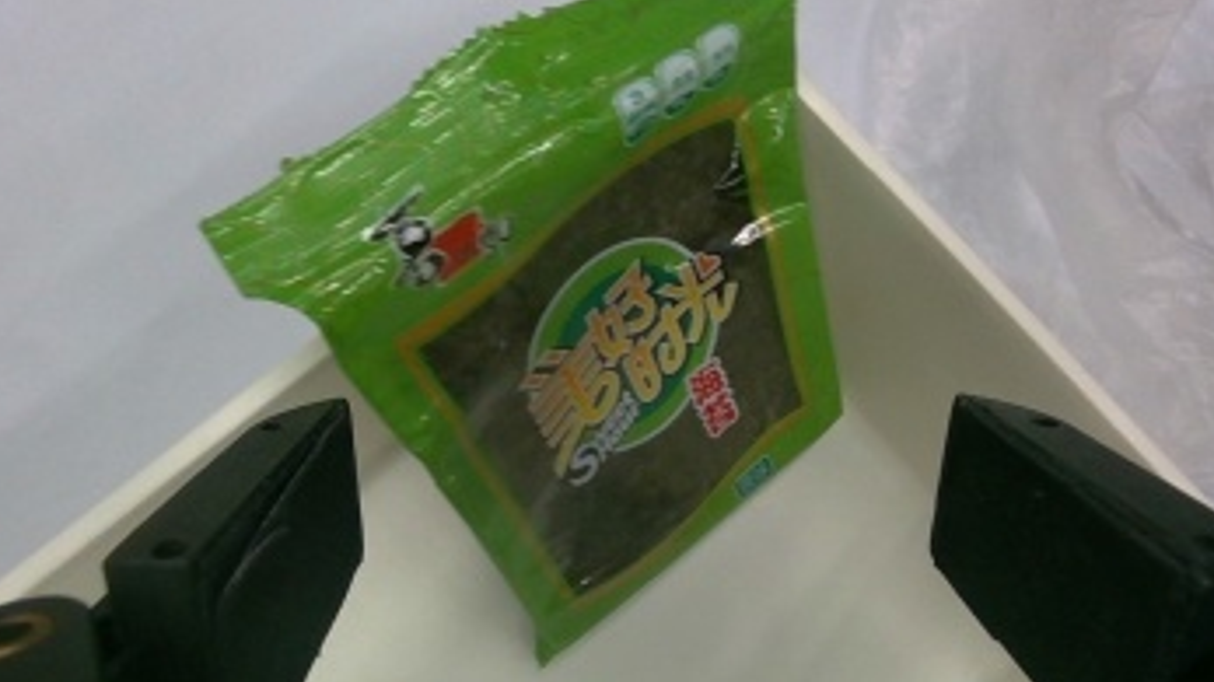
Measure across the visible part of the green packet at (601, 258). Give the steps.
Actual size ≈ 10.7 cm
Endpoints: (392, 429), (796, 100)
Size in the image = √((796 − 392)² + (429 − 100)²) = 521 px
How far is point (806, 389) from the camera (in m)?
0.203
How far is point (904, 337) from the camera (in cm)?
19.6
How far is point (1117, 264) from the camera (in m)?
0.189
